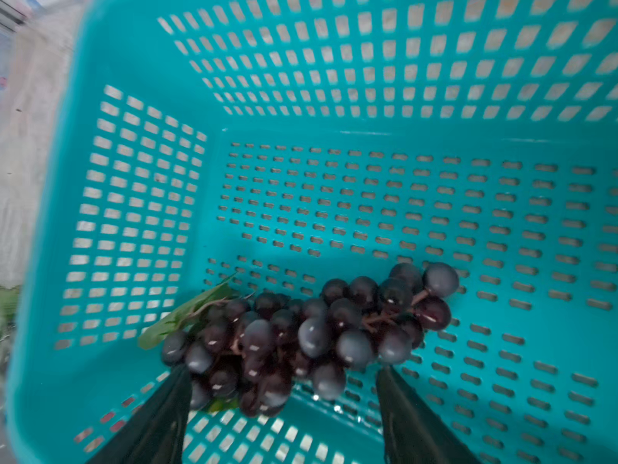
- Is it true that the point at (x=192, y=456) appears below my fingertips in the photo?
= yes
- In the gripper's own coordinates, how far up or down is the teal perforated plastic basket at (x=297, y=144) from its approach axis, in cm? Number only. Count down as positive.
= -5.4
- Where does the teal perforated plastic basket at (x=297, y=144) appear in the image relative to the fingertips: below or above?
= above
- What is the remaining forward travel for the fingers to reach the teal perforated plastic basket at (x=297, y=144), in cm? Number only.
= 14.8
